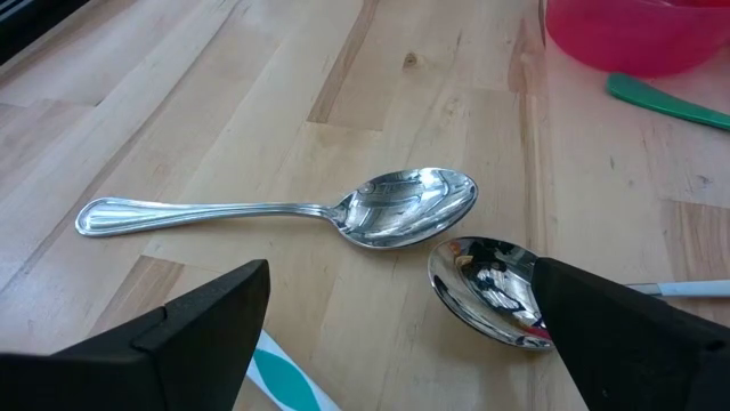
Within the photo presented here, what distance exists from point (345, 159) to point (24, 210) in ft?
0.52

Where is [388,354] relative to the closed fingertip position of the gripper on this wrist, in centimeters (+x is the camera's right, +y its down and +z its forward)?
(-0.3, 3.3, 2.3)

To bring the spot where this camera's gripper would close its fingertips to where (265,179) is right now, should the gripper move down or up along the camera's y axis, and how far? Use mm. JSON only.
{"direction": "up", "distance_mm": 34}

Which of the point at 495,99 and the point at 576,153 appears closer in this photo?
the point at 576,153

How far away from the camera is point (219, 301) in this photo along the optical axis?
0.08m

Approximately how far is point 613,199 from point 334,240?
0.420 feet

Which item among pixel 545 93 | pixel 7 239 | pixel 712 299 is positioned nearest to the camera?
pixel 712 299

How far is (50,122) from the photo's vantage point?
217mm

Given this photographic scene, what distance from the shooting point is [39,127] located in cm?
21.5

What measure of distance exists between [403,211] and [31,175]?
0.20m

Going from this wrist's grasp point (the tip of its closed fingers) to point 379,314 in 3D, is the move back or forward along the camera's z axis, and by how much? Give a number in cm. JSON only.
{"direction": "forward", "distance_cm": 3.2}

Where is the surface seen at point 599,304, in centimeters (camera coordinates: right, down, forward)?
(5.0, 2.1, 8.0)

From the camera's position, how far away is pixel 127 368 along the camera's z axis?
5.4 centimetres

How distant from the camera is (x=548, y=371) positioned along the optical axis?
12.7cm

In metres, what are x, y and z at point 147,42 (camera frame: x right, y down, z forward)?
(-0.159, -0.120, 0.264)

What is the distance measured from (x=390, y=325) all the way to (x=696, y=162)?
16.9 centimetres

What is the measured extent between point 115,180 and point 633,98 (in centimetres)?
28.1

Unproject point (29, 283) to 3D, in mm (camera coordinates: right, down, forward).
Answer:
(-144, 32, 156)

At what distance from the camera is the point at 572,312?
0.292ft

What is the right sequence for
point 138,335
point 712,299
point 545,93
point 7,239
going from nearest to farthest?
point 138,335, point 712,299, point 7,239, point 545,93

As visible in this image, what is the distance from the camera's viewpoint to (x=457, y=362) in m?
0.13

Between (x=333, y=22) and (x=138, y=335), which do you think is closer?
(x=138, y=335)

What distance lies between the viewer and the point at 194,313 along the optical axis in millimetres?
72

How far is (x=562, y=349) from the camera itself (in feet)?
0.31

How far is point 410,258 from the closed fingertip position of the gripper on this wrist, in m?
0.05

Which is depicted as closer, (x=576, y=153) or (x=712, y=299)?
(x=712, y=299)

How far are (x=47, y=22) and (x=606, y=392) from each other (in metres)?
0.40
